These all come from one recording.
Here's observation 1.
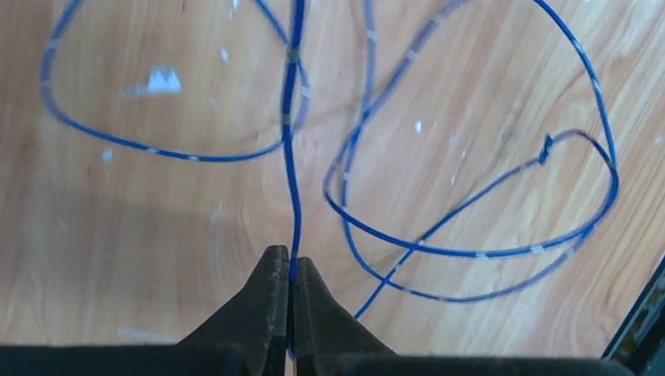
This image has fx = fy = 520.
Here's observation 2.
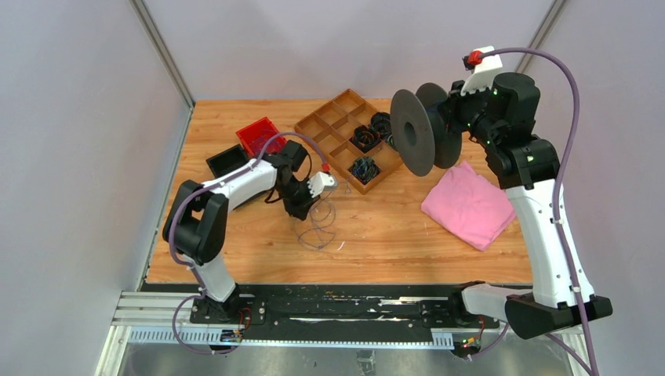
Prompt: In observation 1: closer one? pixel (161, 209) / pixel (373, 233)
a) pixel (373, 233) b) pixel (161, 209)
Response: b

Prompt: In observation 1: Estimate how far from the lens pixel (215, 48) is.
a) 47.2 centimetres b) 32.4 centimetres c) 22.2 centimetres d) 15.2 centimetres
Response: d

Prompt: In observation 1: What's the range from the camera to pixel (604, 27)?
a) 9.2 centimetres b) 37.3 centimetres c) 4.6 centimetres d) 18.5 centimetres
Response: d

